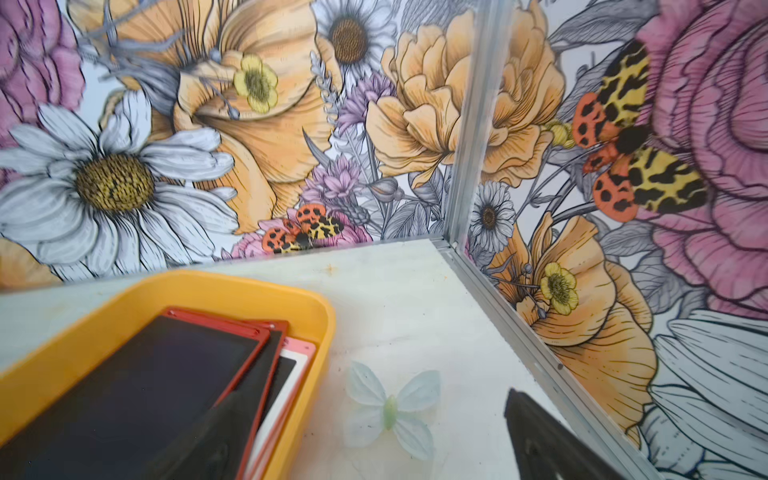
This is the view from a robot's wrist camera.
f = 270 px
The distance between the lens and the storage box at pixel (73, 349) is 262mm.
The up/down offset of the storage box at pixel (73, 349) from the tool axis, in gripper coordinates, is 109mm down.
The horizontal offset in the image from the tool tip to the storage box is 299mm to the left.
